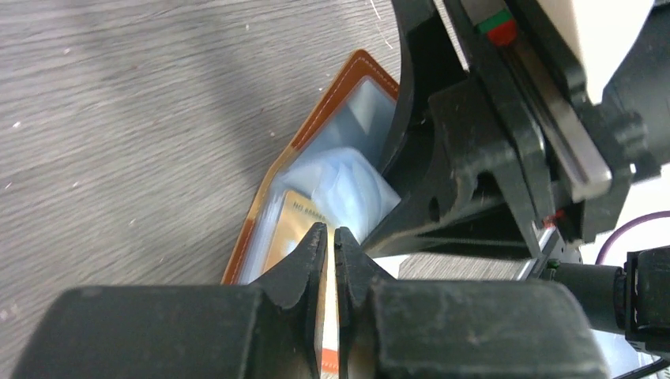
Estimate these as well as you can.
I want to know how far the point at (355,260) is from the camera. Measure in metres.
0.098 metres
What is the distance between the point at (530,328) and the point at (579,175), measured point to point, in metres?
0.058 metres
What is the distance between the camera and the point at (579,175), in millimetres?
74 millimetres
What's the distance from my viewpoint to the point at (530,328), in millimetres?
31 millimetres
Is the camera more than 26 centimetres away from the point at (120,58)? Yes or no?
No
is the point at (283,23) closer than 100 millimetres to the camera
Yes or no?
No
